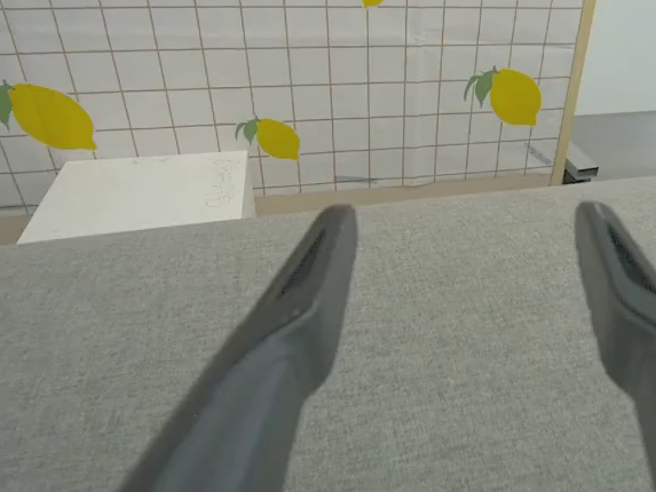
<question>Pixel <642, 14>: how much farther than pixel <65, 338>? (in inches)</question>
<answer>26.4 inches.</answer>
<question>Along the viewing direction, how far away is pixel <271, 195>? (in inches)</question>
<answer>33.1 inches.</answer>
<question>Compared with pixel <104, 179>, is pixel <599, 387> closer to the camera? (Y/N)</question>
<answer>Y.</answer>
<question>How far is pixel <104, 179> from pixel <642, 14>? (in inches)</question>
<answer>35.5 inches.</answer>
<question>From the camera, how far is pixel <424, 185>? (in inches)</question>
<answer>33.1 inches.</answer>
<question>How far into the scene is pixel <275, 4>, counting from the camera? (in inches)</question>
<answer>26.6 inches.</answer>
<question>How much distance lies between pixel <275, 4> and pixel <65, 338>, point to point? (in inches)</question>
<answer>21.9 inches.</answer>
